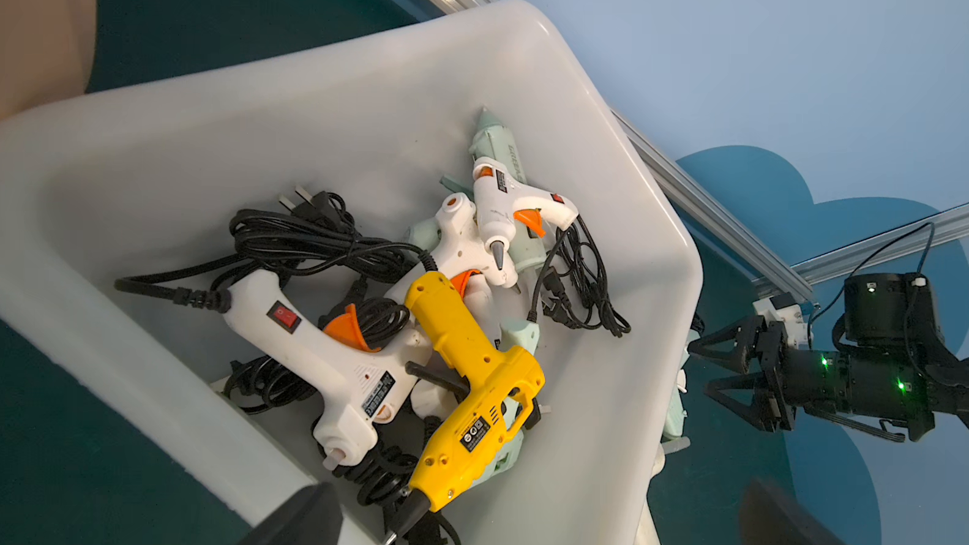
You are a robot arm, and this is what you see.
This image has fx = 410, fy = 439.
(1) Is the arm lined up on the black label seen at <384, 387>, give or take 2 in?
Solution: No.
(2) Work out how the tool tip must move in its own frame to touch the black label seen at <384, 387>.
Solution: 3.7 in left, 3.4 in down and 4.7 in forward.
